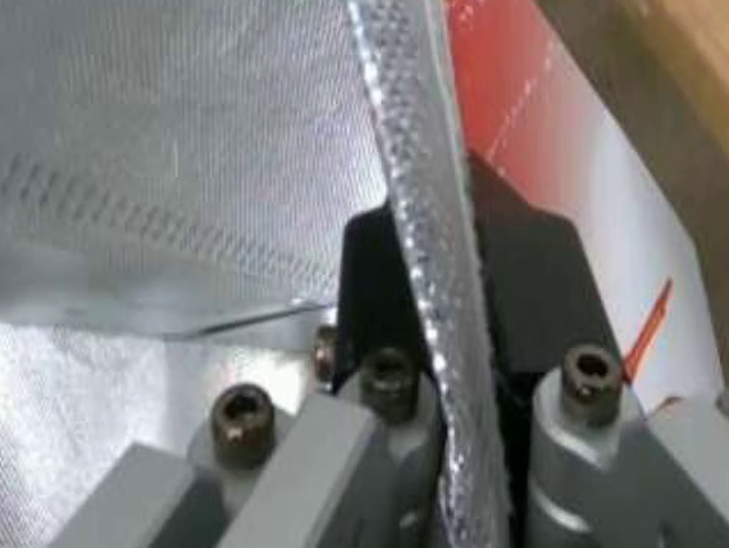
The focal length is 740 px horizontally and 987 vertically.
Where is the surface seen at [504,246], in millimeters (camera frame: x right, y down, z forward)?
(22, -3, 116)

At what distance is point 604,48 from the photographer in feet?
4.061

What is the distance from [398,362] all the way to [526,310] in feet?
0.069

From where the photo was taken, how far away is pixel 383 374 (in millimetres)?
97

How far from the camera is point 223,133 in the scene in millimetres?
170

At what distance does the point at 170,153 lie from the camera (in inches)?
6.61

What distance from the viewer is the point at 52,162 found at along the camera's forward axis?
0.513 ft

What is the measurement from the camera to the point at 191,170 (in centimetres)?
17.3

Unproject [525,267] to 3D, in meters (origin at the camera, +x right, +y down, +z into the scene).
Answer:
(0.025, -0.001, 0.113)

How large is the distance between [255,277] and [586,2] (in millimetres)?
1227

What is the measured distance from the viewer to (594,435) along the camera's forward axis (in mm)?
90

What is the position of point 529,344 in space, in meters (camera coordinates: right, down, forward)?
(0.023, 0.007, 0.102)

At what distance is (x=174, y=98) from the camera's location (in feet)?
0.525

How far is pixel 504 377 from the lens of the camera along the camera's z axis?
0.099m
